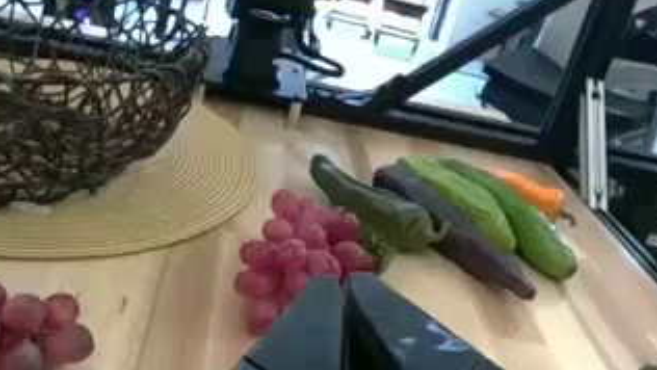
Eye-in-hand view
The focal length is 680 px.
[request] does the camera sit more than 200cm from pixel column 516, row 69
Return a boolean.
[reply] True
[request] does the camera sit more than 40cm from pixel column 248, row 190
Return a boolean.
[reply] True
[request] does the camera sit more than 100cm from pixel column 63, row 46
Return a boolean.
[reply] False
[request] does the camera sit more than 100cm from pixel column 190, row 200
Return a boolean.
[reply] False
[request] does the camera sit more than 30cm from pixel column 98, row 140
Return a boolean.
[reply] True
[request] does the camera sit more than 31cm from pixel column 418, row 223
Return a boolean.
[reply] True
